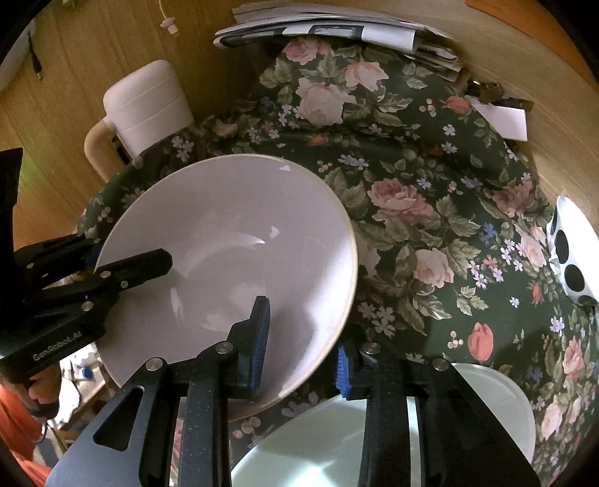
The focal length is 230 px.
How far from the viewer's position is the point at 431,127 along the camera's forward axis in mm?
152

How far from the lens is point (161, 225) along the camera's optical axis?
15.0 cm

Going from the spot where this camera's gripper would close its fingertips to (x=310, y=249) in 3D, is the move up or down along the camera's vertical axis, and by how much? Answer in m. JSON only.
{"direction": "up", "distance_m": 0.035}

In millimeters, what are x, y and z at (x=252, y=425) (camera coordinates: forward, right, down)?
(102, -23, 101)

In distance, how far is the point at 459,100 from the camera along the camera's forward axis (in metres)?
0.121

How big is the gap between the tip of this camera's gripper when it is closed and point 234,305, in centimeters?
4.2

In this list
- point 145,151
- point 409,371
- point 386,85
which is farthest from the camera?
point 145,151

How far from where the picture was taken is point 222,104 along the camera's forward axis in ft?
0.829

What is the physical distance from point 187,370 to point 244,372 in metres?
0.021

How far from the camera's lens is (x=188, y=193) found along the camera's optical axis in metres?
0.152

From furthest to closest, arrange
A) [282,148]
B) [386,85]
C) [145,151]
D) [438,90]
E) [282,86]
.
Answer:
1. [282,148]
2. [282,86]
3. [145,151]
4. [386,85]
5. [438,90]

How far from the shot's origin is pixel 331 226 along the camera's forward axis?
115mm

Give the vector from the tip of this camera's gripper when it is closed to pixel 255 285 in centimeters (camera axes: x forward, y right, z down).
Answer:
(1.8, -2.6, -1.2)

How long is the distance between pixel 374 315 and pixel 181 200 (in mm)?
155

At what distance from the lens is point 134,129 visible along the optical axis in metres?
0.157

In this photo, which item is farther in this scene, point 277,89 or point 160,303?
point 277,89

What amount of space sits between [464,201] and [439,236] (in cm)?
5.9

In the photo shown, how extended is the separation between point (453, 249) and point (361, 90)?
0.503ft

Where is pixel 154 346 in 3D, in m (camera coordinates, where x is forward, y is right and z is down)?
(0.119, -0.089, 0.063)

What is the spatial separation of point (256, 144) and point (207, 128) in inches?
2.48

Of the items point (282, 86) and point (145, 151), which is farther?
point (282, 86)

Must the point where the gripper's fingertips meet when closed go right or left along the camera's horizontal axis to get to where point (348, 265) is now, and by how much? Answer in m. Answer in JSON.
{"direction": "right", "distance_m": 0.022}

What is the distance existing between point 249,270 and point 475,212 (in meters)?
0.206

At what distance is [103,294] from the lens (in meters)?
0.089

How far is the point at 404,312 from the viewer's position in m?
0.136

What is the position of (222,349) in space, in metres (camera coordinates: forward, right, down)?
(0.074, -0.025, 0.036)
